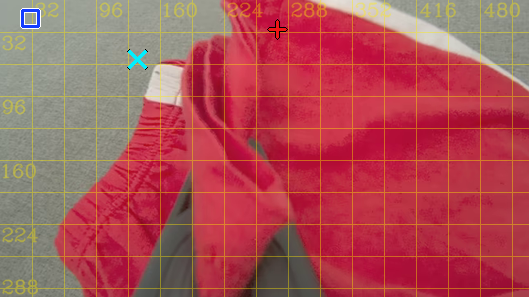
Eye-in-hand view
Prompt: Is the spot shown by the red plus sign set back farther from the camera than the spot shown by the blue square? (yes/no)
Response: no

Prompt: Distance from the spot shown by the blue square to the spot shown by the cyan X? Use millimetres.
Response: 194 mm

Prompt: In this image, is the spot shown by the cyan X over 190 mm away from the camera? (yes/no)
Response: yes

